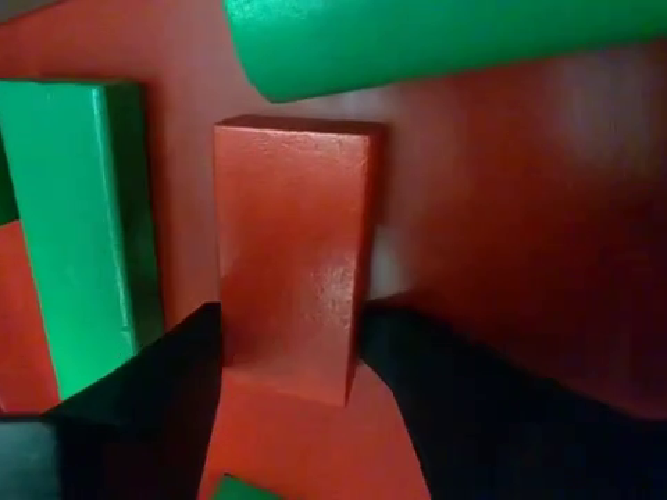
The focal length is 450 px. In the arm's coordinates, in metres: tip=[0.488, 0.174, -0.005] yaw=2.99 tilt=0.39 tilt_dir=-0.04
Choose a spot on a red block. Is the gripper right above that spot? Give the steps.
Red block: pixel (296, 250)
Going straight down, the gripper lands at: (316, 326)
Error right in the picture ≈ -0.001 m
Error up in the picture ≈ 0.024 m
Picture right, in the arm's axes = (cos(yaw), sin(yaw)) = (cos(2.99), sin(2.99)) = (-0.989, 0.151)
Picture up, in the arm's axes = (-sin(yaw), cos(yaw)) = (-0.151, -0.989)
Move = error right · picture right + error up · picture up = -0.001 · (-0.989, 0.151) + 0.024 · (-0.151, -0.989) = (-0.003, -0.024) m
New position = tip + move = (0.488, 0.174) + (-0.003, -0.024) = (0.485, 0.150) m
Length of the move = √((-0.003)² + (-0.024)²) = 0.024 m
Lined up (within 0.02 m)? 0.024 ≥ 0.02, so no
